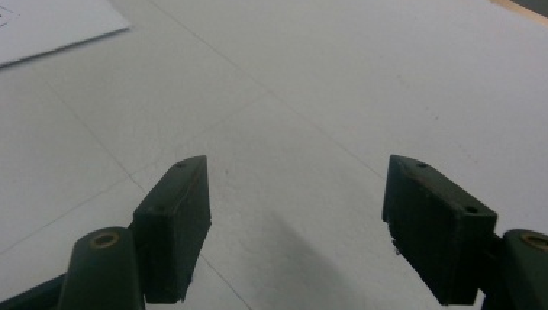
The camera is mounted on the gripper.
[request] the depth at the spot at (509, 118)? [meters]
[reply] approximately 0.22 m
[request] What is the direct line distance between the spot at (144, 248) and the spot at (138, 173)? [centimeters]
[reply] approximately 8 cm
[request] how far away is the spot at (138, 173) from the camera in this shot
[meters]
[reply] approximately 0.14 m
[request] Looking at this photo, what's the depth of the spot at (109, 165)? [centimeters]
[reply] approximately 14 cm
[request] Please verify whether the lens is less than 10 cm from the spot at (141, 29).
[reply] no
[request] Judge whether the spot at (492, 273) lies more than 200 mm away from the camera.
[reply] no
